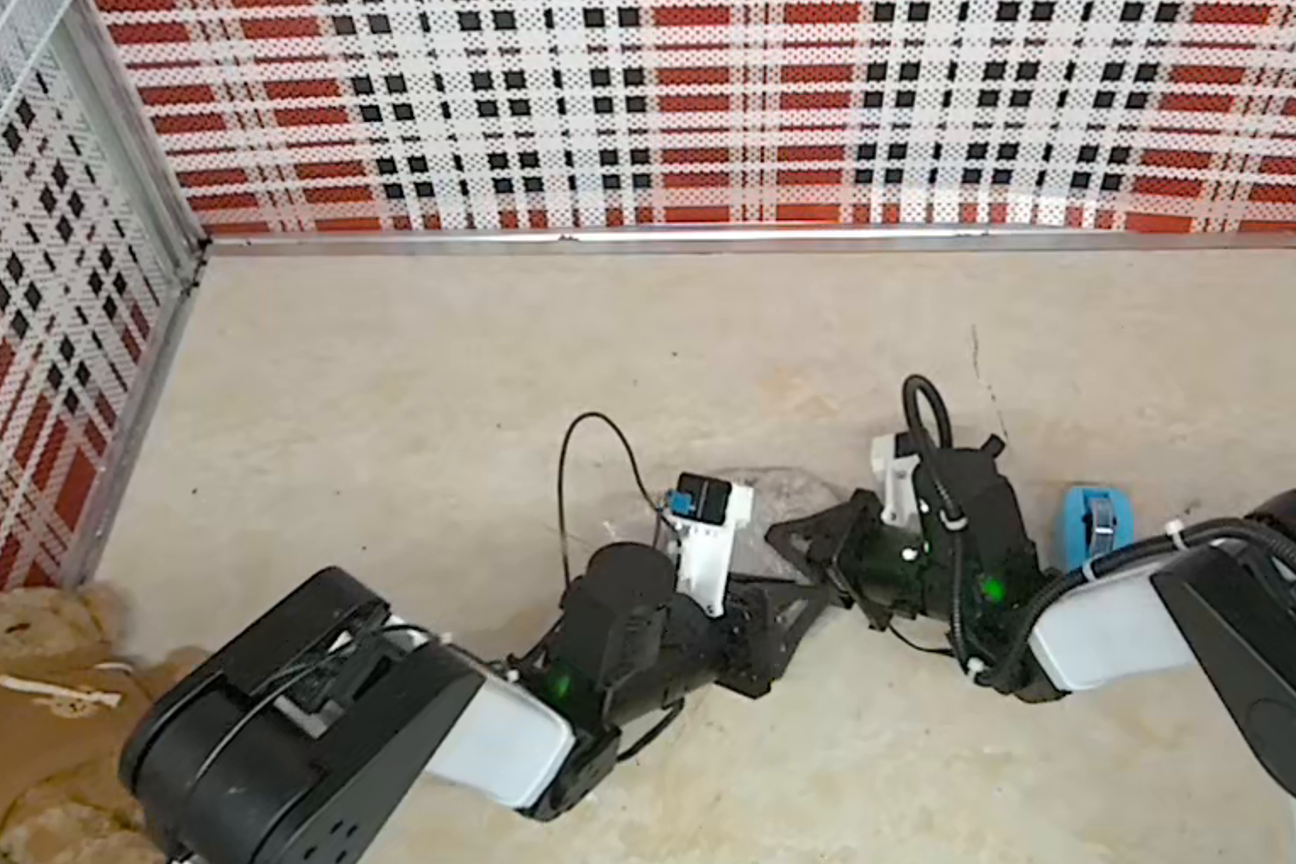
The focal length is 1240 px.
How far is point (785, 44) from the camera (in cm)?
113.0
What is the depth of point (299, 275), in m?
1.248
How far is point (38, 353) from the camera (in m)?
1.033
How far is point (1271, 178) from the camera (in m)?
1.236
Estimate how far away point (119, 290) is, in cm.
117.6
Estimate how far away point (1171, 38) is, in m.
1.113
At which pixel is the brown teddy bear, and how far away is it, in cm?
(24, 666), 85.1 cm
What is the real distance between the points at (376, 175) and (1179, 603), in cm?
91.4
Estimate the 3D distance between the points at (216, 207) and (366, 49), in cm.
26.2
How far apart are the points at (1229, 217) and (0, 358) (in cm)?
113.2
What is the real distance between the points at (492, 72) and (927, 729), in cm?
68.9
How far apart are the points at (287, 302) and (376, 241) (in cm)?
11.8
